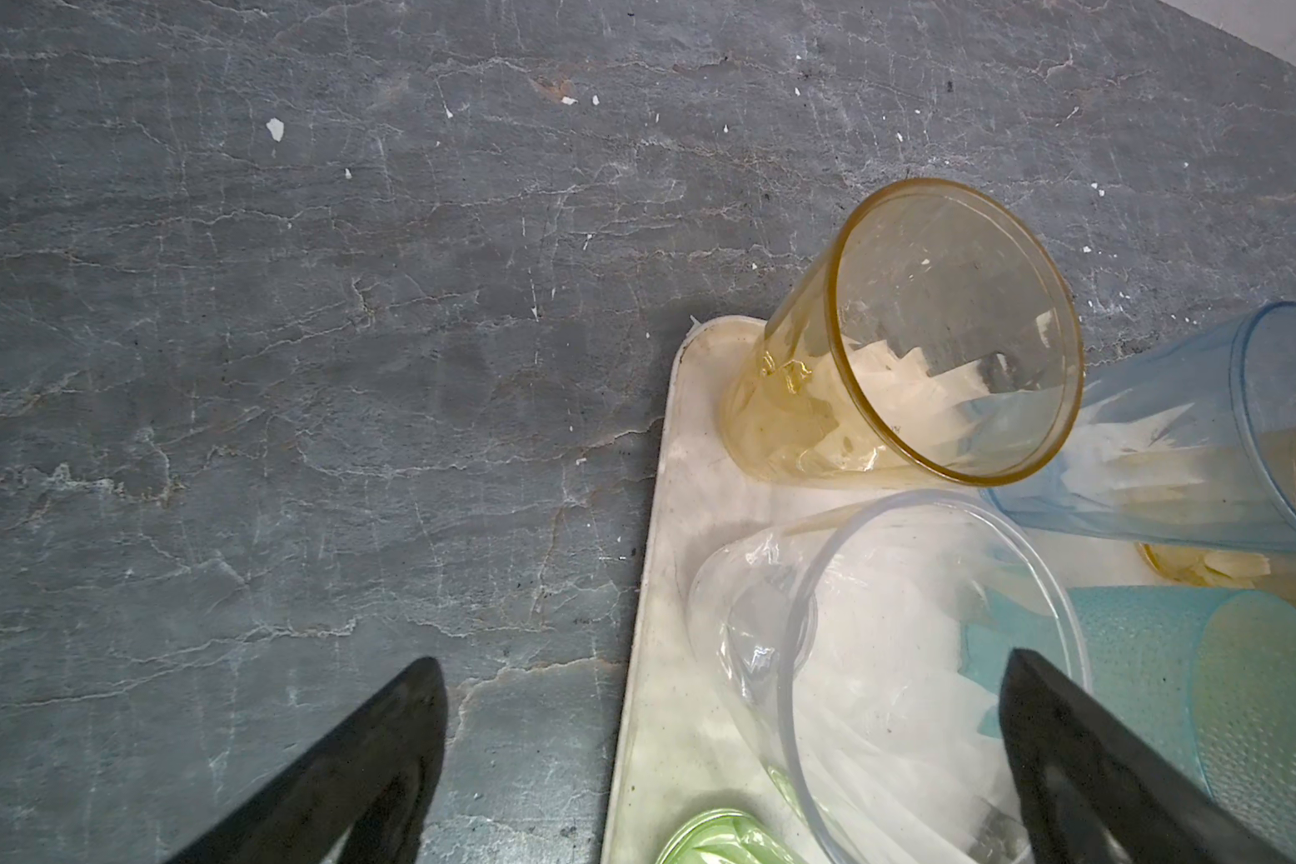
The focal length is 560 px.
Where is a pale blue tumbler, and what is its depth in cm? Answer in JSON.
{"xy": [1235, 443], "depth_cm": 18.4}
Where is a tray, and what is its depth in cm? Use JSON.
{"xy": [685, 759], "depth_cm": 23.4}
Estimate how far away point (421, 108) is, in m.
0.272
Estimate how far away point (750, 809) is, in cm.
23.7
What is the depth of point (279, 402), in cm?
22.5
